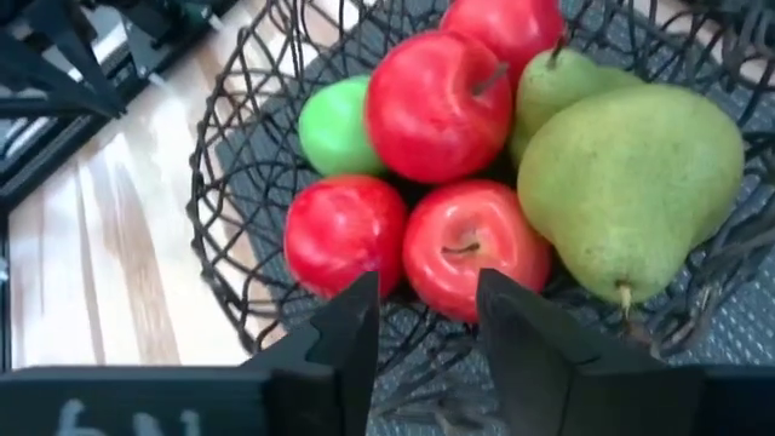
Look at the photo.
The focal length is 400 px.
Approach-axis distance from fingertips to the red apple at pixel <440, 98>, please. 11.1 cm
Approach-axis distance from fingertips to the stem at pixel <501, 68>, please. 12.8 cm
Approach-axis distance from fingertips to the basket at pixel <235, 204>, please. 27.3 cm
In the left-right direction, how far is the red apple at pixel <440, 98> from the fingers? right by 1.3 cm
How far should the hand move laterally to line up with the basket at pixel <235, 204>? left by 16.7 cm
If I want the jaws centered on the stem at pixel <501, 68> vertically in the wrist view, how far up or down do I go? up by 5.8 cm
Vertically, in the gripper's view, how far is the red apple at pixel <440, 98> from the jaws' center line? up by 4.3 cm
